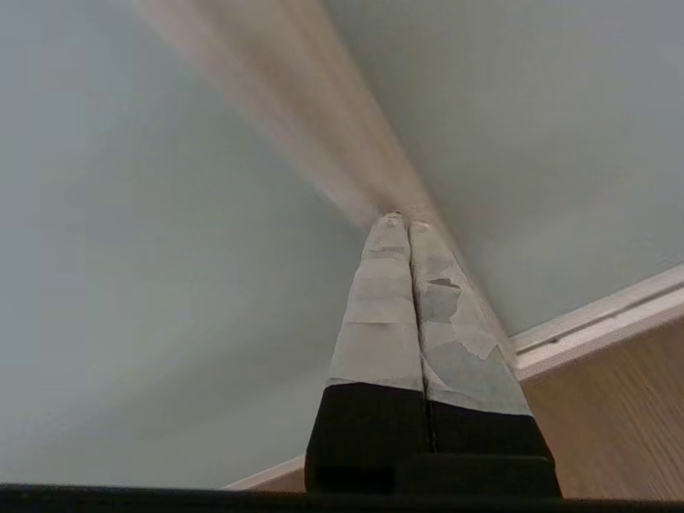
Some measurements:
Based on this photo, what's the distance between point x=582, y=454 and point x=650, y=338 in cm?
21.4 cm
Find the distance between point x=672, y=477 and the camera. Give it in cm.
63.9 cm
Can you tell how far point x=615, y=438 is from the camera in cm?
67.8 cm
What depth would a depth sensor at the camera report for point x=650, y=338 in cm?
70.6 cm
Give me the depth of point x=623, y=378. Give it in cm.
70.1 cm
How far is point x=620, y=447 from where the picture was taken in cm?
67.3 cm
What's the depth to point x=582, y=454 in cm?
68.7 cm
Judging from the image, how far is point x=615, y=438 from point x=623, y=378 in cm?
9.3 cm
